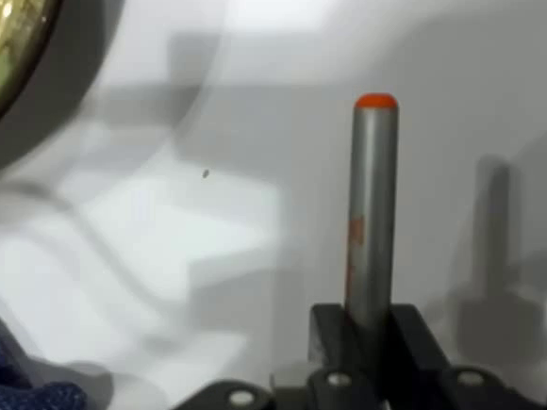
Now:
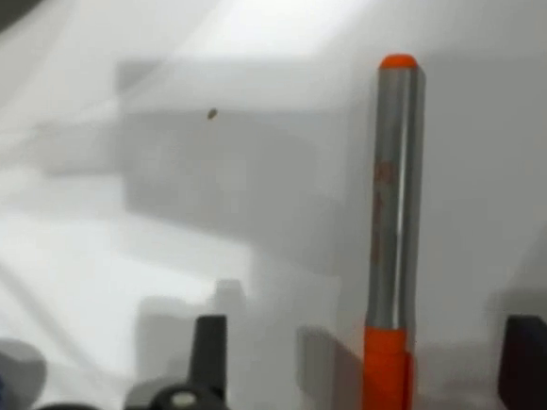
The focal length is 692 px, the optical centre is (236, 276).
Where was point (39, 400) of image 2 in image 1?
[112, 401]
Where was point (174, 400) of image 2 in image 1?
on the gripper
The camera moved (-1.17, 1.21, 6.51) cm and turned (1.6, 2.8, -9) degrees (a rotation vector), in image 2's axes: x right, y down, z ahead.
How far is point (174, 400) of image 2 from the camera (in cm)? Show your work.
In image 1: it moves with the camera, so can't triangulate
Depth: about 12.0 cm
